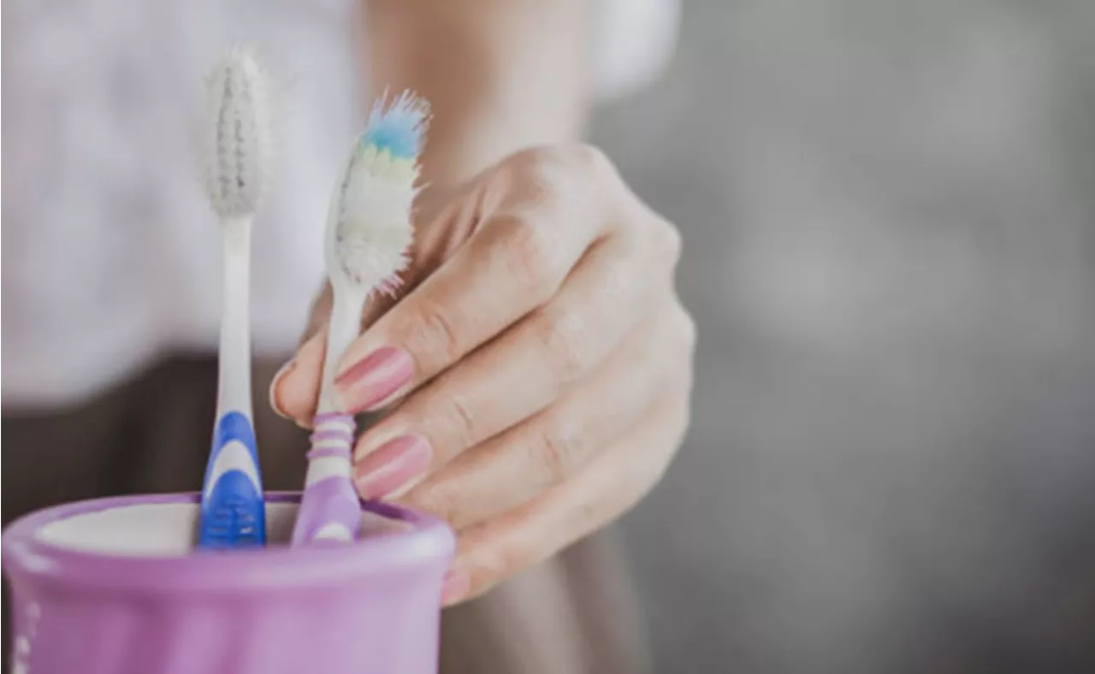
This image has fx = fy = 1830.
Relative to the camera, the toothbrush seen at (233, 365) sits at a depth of 37.3 centimeters.
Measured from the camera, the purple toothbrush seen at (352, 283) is 38.2 centimeters away.
